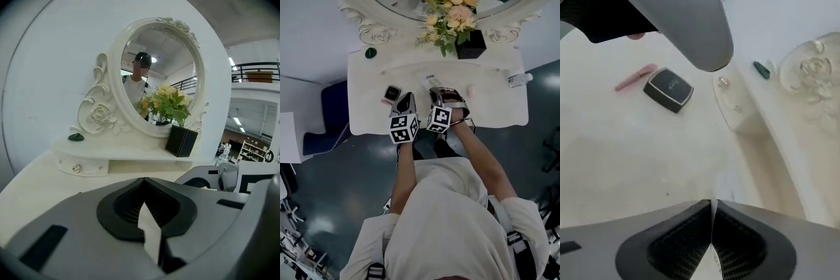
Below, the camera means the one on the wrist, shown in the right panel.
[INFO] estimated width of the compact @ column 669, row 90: 6.8 cm.
